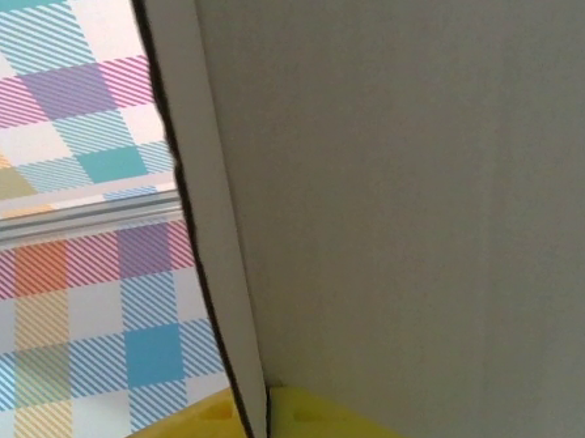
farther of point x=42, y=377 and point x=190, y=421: point x=42, y=377
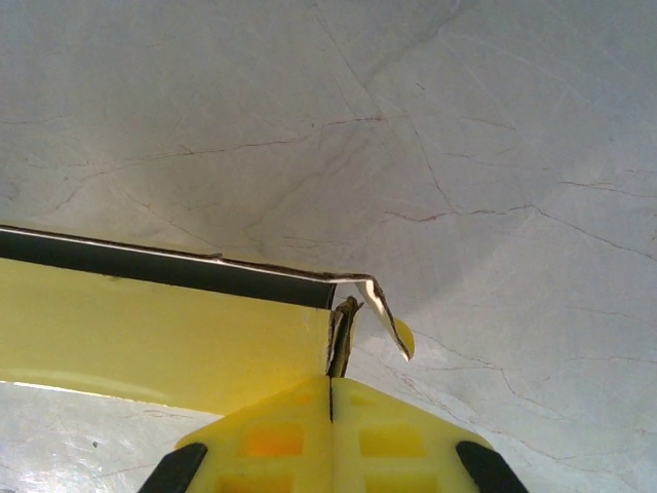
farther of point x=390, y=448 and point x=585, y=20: point x=585, y=20
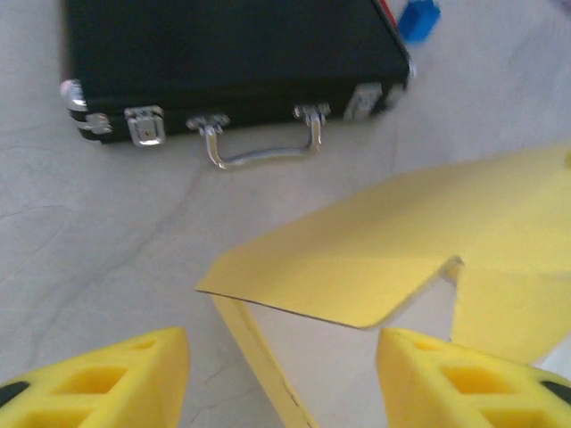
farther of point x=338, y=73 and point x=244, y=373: point x=338, y=73
